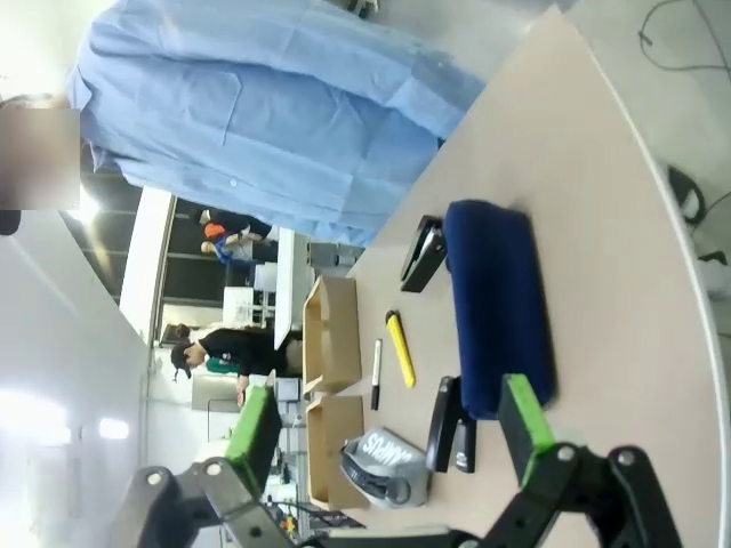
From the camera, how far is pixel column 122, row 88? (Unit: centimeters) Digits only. 54.5
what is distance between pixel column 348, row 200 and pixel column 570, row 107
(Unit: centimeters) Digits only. 46.4
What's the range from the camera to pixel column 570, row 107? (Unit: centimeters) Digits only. 33.3
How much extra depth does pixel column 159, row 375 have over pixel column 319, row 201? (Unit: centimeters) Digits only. 402.4
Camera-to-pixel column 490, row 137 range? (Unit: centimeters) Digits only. 46.1
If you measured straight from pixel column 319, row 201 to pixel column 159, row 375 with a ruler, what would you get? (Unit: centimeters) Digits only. 497.8
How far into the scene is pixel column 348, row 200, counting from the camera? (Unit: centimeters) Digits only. 73.8
